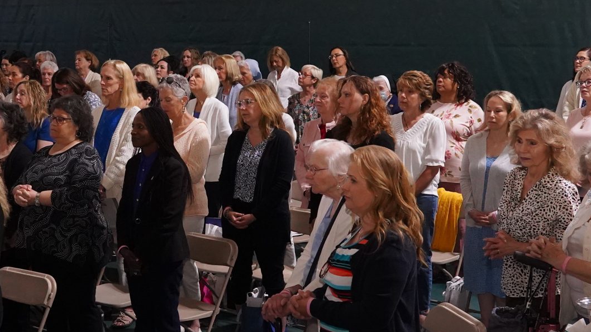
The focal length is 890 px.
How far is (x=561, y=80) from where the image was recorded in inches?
371

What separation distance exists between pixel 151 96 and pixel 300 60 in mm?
4615

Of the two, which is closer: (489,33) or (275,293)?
(275,293)

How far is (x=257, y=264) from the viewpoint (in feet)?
19.8

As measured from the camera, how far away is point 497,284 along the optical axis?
4735 mm

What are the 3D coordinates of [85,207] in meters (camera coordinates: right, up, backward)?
(-1.14, -0.23, -4.74)

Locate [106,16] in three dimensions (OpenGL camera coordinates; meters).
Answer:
(-2.82, 2.24, -12.98)

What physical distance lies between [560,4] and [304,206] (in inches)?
161

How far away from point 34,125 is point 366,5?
532 cm

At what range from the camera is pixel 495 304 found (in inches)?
195

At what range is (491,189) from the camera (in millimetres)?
4947

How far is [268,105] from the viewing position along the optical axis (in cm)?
542

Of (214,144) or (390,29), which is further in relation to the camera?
(390,29)

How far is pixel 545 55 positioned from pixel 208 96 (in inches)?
162

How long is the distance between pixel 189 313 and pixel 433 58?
589cm

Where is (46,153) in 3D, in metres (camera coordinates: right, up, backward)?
(-1.40, 0.07, -4.84)

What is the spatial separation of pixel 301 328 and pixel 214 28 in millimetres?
6586

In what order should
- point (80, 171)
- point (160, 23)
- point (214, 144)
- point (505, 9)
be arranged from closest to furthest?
point (80, 171)
point (214, 144)
point (505, 9)
point (160, 23)

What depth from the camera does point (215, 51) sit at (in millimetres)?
11910

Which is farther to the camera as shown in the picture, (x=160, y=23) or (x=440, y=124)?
(x=160, y=23)

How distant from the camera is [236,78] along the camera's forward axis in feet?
28.7

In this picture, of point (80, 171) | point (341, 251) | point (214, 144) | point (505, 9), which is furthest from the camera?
point (505, 9)

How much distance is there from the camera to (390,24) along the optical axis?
34.0 ft
